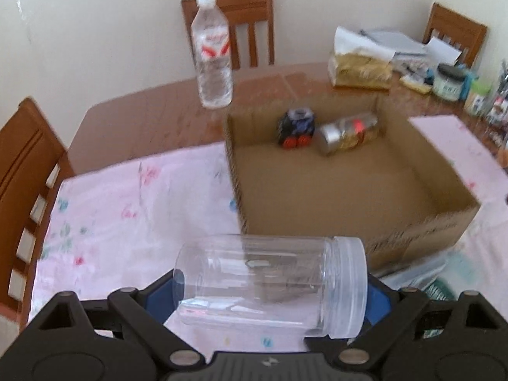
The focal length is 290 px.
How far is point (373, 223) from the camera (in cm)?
32.4
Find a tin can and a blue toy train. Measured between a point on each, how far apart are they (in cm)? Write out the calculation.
Tin can: at (348, 133), depth ≈ 38.4 cm
Blue toy train: at (297, 127), depth ≈ 39.3 cm
Gap across the image ≈ 7.2 cm
Depth gap = 39.3 − 38.4 = 0.9 cm
Straight-line distance = √(gap across the image² + depth gap²) = √(7.2² + 0.9²) = 7.3 cm
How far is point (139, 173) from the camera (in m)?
0.408
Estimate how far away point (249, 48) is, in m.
1.143
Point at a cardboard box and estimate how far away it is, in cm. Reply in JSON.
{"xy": [350, 177], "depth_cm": 37.3}
